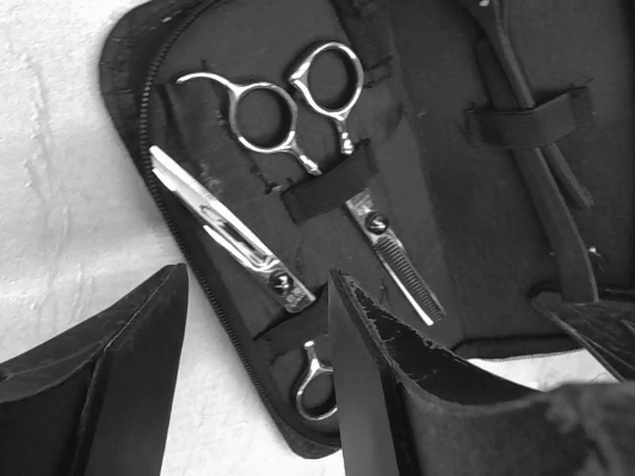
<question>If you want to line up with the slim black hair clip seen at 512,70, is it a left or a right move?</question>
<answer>Right.</answer>
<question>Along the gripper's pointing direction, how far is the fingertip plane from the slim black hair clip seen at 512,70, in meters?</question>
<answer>Approx. 0.074 m.</answer>
